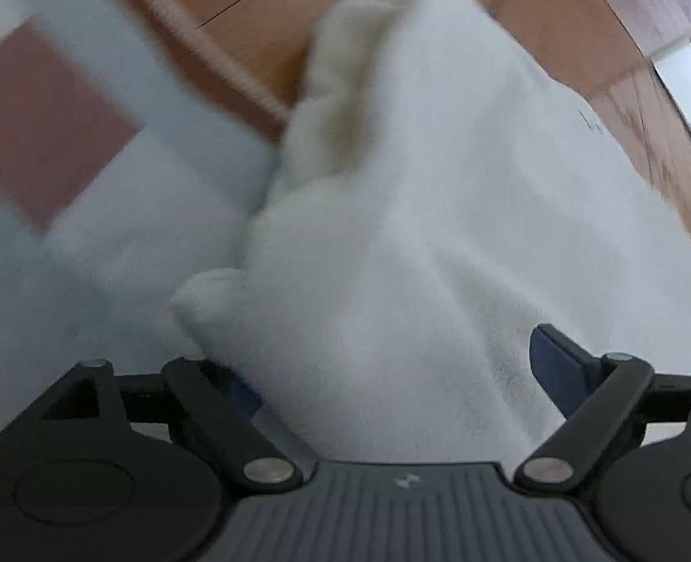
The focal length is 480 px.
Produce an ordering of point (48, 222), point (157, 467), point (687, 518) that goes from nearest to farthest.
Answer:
point (687, 518)
point (157, 467)
point (48, 222)

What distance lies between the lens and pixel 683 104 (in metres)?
0.93

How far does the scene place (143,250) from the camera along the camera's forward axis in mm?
170

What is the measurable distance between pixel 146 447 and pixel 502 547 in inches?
2.13

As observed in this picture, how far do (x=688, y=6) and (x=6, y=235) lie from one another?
4.043ft

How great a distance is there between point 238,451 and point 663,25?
121.8 centimetres

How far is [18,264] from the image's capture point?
142 millimetres

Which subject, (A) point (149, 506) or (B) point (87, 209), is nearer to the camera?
(A) point (149, 506)

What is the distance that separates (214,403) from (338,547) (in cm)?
4.1

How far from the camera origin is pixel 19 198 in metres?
0.15

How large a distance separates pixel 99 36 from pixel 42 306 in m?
0.12

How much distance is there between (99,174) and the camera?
0.549 feet

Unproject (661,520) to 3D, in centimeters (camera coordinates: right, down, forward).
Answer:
(3.9, 3.2, 4.6)

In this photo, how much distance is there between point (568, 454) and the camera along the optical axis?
0.212 ft

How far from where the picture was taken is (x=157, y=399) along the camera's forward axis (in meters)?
0.09

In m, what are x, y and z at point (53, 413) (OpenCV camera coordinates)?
(-0.058, 0.027, 0.079)

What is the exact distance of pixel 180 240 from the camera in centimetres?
17.9

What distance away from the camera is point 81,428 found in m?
0.07

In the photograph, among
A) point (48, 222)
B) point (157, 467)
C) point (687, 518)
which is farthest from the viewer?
point (48, 222)

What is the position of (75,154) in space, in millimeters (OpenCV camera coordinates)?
(-109, -47, 163)

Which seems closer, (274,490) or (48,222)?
(274,490)

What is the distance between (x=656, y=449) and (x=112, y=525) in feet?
0.26

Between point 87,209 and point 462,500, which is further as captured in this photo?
point 87,209
